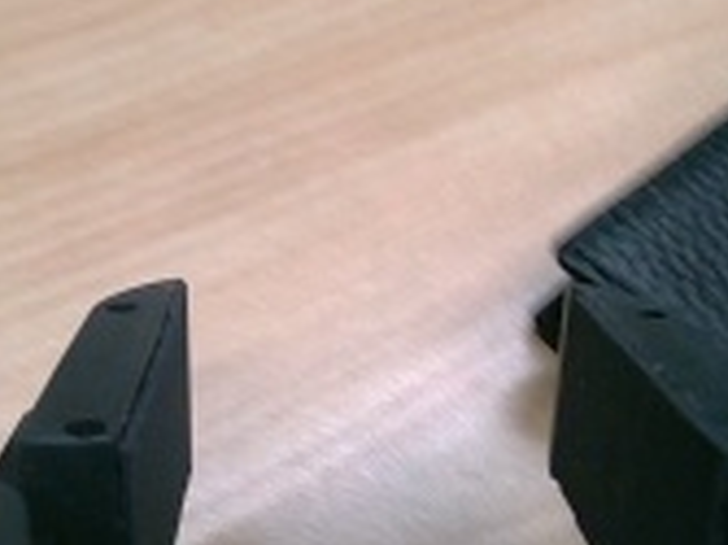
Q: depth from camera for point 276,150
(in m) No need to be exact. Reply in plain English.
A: I'd estimate 0.16 m.
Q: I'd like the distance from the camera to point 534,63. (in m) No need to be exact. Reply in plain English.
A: Somewhere near 0.18 m.
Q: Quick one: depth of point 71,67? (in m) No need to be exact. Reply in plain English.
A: Roughly 0.17 m.
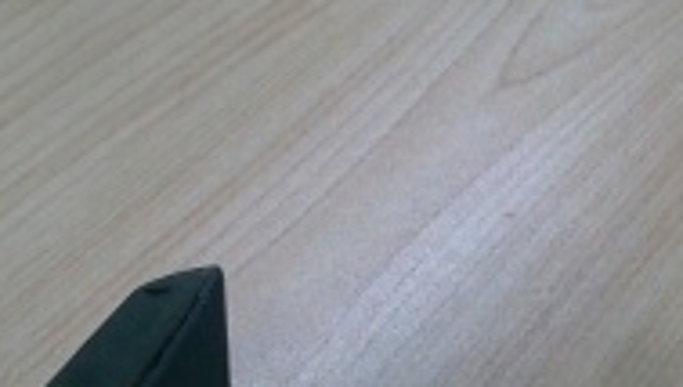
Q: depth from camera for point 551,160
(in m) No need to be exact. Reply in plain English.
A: I'd estimate 0.15 m.
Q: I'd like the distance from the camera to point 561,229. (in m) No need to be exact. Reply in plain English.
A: Somewhere near 0.14 m.
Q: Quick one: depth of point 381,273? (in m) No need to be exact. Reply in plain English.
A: Roughly 0.14 m.
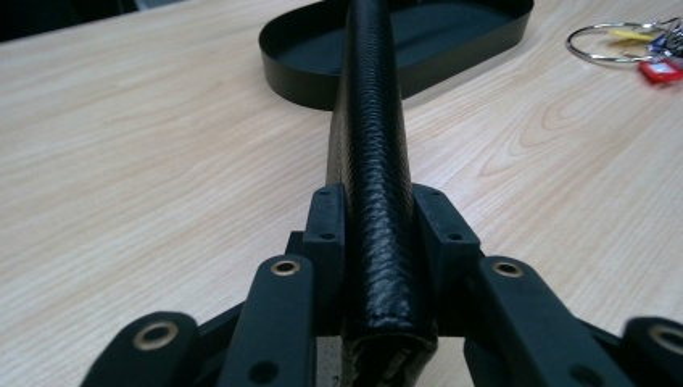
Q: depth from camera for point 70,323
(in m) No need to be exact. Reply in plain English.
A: I'd estimate 0.16 m.
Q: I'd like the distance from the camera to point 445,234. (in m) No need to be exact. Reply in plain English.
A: Somewhere near 0.08 m.
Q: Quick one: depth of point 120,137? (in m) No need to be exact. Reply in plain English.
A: Roughly 0.26 m.
